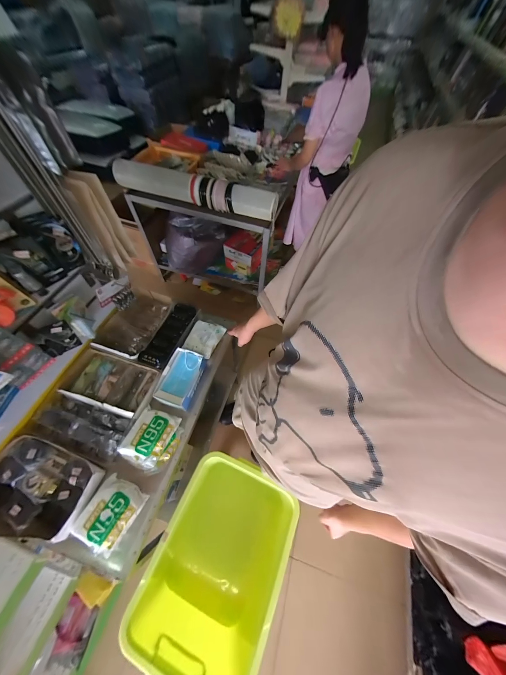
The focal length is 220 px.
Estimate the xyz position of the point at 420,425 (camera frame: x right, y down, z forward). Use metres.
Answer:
(0.141, 0.075, 0.185)

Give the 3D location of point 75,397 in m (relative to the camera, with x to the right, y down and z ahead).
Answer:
(-0.560, 0.190, 0.689)

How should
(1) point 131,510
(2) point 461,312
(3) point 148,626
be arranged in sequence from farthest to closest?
(3) point 148,626
(1) point 131,510
(2) point 461,312

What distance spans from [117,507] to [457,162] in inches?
33.41

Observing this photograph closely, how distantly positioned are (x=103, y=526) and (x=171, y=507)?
1.885 ft

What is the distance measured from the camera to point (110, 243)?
742 millimetres

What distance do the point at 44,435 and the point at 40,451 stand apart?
41 mm

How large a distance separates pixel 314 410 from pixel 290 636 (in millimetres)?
1720

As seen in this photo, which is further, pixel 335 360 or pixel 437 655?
pixel 437 655

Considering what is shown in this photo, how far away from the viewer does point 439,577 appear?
29.5 cm

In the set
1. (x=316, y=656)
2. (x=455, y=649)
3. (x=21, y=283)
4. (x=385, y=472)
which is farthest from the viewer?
(x=316, y=656)

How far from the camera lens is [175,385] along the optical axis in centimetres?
71.8

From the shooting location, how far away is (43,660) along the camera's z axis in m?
0.812

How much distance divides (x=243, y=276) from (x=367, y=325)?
5.804 ft

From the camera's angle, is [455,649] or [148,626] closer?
[148,626]

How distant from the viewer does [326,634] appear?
1181mm

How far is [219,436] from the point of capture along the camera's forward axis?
136.9cm

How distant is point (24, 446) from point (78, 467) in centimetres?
16.5

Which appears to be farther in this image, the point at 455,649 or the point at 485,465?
the point at 455,649

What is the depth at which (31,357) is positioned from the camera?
56.4 centimetres

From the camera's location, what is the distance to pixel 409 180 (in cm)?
18.6

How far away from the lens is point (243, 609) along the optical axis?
2.717ft

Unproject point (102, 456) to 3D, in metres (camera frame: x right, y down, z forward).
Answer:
(-0.442, 0.348, 0.640)
